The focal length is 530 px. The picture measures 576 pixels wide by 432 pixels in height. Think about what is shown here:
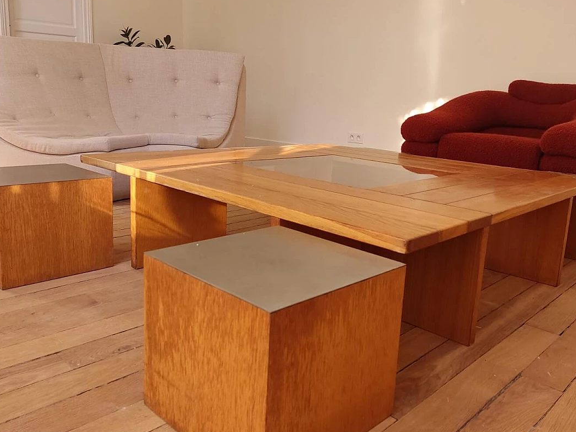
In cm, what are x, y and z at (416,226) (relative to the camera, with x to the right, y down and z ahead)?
(25, 2, 104)

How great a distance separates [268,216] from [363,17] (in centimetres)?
230

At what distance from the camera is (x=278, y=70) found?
4953 millimetres

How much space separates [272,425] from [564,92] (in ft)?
9.56

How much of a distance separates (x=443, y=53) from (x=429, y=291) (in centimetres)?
285

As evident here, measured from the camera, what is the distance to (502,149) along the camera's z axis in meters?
2.62

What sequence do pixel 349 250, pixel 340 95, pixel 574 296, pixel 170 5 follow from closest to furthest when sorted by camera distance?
pixel 349 250 < pixel 574 296 < pixel 340 95 < pixel 170 5

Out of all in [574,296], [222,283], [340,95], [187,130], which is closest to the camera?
[222,283]

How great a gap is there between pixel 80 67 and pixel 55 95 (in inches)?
10.2

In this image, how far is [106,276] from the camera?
1.78 m

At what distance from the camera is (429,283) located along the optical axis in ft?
4.78

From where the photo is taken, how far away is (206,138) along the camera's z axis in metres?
3.05

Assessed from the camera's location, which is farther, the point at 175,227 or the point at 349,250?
the point at 175,227

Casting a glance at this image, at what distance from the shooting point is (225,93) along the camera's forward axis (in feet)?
11.1

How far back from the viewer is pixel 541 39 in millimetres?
3419

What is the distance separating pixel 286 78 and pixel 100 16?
2036 millimetres

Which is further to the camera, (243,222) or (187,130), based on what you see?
(187,130)

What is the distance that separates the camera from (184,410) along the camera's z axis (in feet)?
3.20

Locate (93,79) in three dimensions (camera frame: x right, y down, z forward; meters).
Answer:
(-1.18, -0.82, 3.22)

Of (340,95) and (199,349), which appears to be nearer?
(199,349)

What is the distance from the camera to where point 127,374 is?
3.88ft

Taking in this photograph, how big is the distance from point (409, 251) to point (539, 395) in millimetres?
507

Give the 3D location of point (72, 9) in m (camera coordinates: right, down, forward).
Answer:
(-2.08, -1.99, 5.10)
